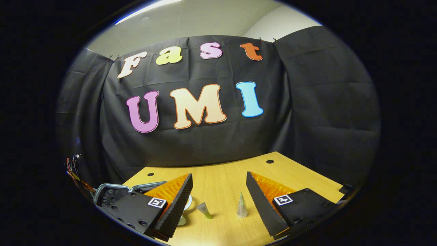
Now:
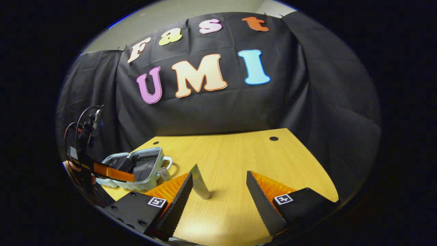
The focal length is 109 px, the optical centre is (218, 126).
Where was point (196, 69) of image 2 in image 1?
[197, 99]
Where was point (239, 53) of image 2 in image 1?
[237, 85]
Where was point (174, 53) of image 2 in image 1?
[172, 77]
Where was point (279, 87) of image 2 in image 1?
[270, 117]
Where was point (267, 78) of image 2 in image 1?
[261, 110]
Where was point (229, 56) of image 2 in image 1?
[228, 88]
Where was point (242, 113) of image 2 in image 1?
[239, 143]
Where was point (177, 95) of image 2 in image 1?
[176, 126]
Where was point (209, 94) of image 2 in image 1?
[208, 126]
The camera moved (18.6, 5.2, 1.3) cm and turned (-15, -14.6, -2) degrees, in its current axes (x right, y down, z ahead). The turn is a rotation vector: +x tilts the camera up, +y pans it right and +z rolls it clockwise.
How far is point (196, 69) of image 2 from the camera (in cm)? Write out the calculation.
Match in image 1: (197, 99)
Lens distortion: too large to triangulate
Depth ~ 64.0 cm
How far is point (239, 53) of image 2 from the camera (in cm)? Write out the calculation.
Match in image 1: (237, 85)
Lens distortion: too large to triangulate
Depth ~ 56.7 cm
